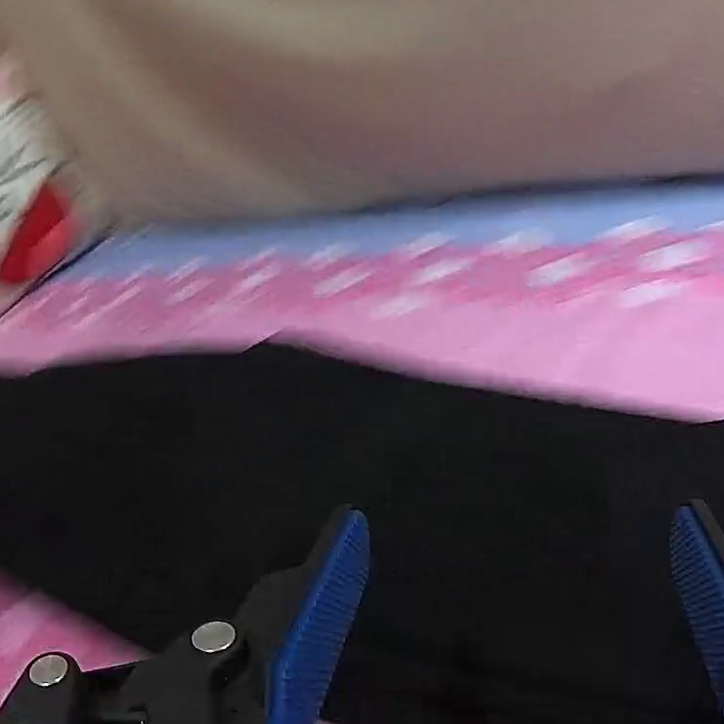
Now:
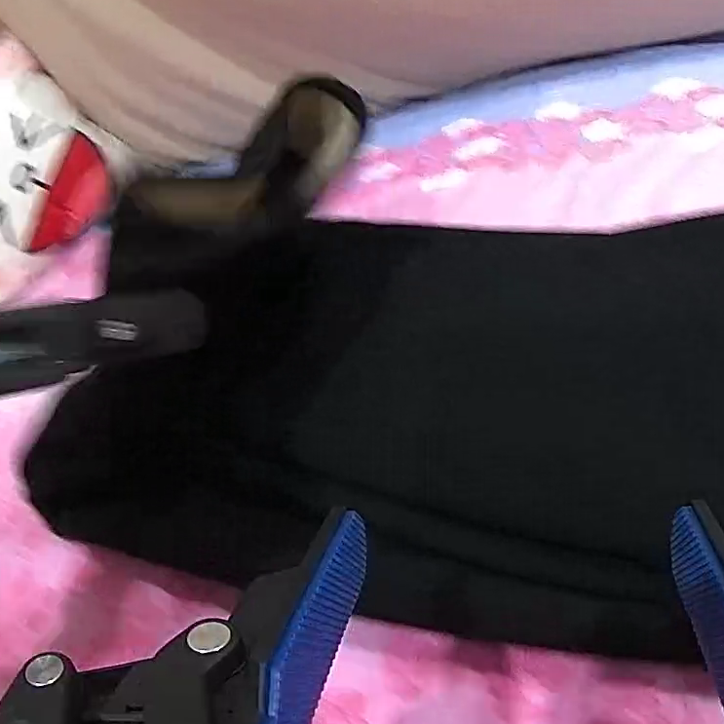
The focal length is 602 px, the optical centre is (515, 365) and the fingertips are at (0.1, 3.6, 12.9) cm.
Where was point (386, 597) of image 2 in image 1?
[356, 697]
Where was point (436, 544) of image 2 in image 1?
[414, 637]
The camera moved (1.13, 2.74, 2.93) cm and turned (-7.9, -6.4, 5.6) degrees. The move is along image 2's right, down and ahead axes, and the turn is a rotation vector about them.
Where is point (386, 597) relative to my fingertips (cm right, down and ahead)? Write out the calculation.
Match in image 1: (356, 697)
Lens distortion: too large to triangulate
Estimated depth ≈ 17.4 cm
Right of the camera ≈ -4.0 cm
Down from the camera ≈ 7.2 cm
Offset = (right, down, depth) - fingertips = (-4.0, 7.2, 17.4) - (0.1, 3.6, 12.9) = (-4.1, 3.6, 4.5) cm
Between the fingers? no
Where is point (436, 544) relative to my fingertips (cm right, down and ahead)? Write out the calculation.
Match in image 1: (414, 637)
Lens distortion: too large to triangulate
Estimated depth ≈ 17.6 cm
Right of the camera ≈ -2.4 cm
Down from the camera ≈ 5.4 cm
Offset = (right, down, depth) - fingertips = (-2.4, 5.4, 17.6) - (0.1, 3.6, 12.9) = (-2.5, 1.8, 4.7) cm
Between the fingers? no
